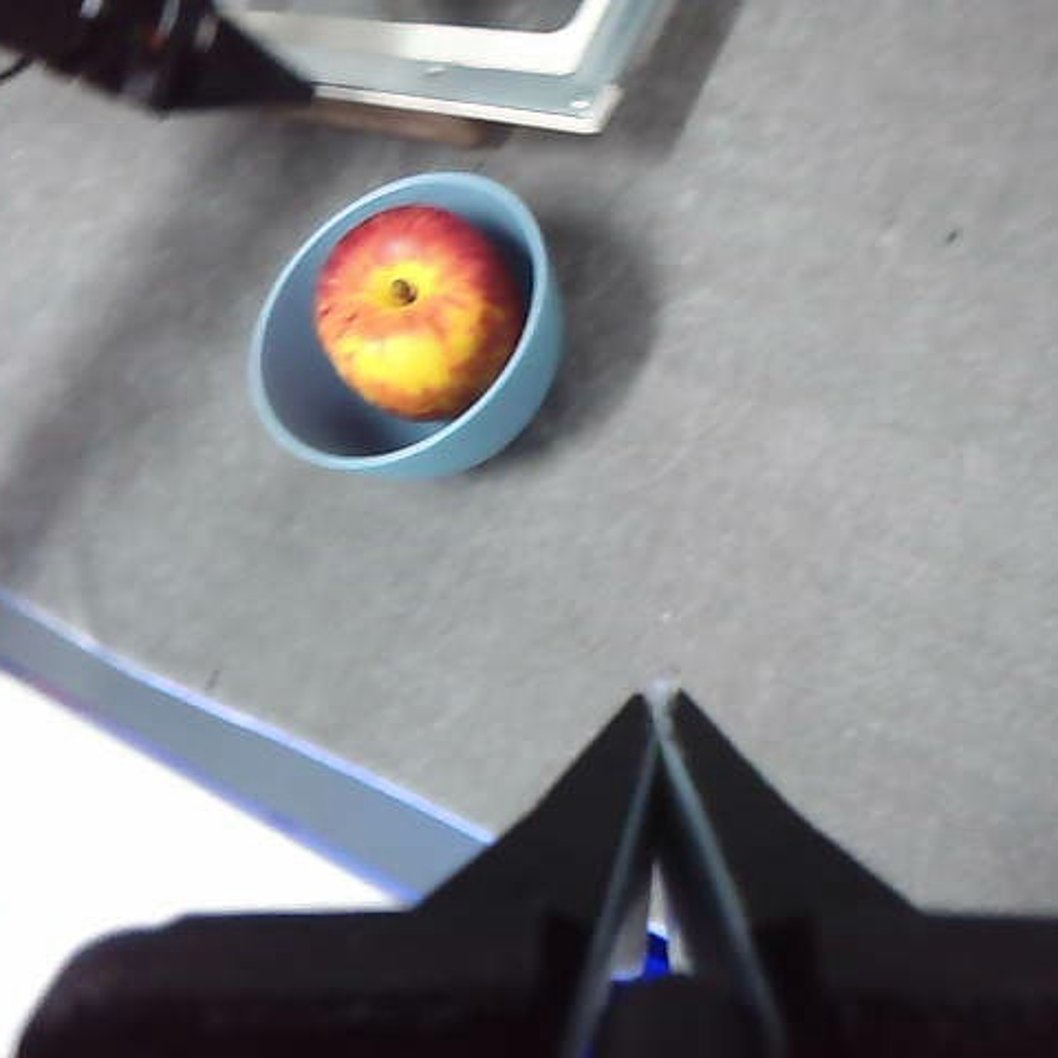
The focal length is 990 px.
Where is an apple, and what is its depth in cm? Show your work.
Position in the image: (417, 314)
Edge pixels: (346, 381), (488, 240)
Span in pixels = √((488 − 346)² + (381 − 240)²) = 200 px
Physical span ≈ 7.2 cm
Depth = focal length × physical span ÷ span in pixels = 990 × 7.2 ÷ 200 = 35.6 cm
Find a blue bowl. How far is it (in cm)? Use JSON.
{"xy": [316, 417], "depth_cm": 37.6}
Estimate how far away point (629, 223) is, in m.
0.41
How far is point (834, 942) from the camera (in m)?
0.06
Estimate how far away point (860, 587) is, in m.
0.33
